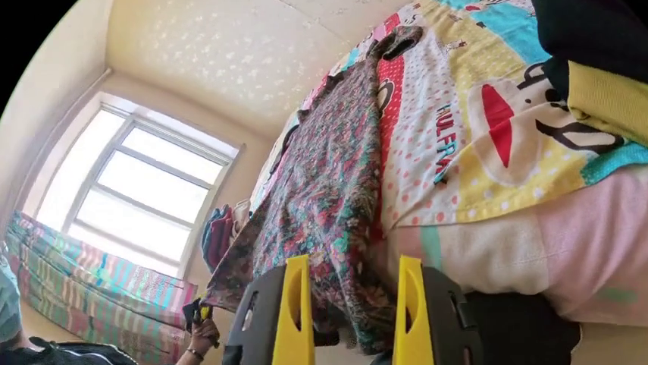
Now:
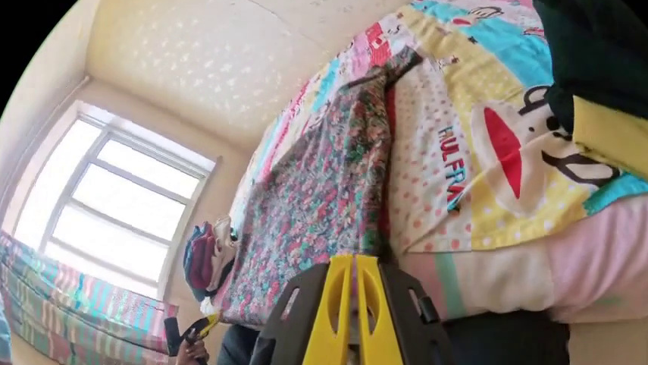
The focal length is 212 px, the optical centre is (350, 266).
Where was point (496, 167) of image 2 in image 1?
[484, 136]
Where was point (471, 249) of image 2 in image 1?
[455, 221]
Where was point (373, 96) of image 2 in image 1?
moved
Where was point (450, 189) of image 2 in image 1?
[440, 162]
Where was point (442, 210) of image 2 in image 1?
[429, 183]
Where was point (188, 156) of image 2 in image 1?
[212, 143]
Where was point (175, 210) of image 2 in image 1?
[198, 195]
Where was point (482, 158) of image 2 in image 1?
[475, 131]
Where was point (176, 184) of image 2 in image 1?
[200, 170]
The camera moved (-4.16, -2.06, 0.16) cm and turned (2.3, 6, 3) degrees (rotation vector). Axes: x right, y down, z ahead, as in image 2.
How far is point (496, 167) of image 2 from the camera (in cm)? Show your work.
Same point in image 1: (484, 136)
Lens distortion: too large to triangulate
Estimated depth ≈ 16.5 cm
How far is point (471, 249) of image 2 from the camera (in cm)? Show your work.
Same point in image 1: (455, 221)
Lens distortion: too large to triangulate
Estimated depth ≈ 18.3 cm
